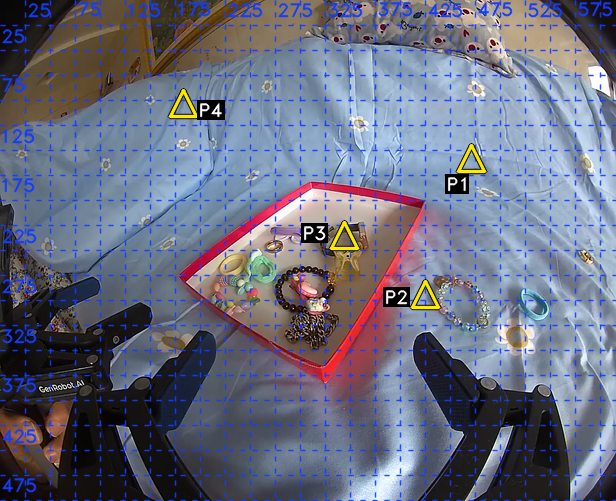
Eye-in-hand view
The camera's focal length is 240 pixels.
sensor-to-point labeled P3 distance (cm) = 31
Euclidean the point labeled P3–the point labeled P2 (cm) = 14
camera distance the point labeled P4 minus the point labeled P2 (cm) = 45
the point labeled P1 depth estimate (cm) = 38
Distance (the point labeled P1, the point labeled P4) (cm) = 97
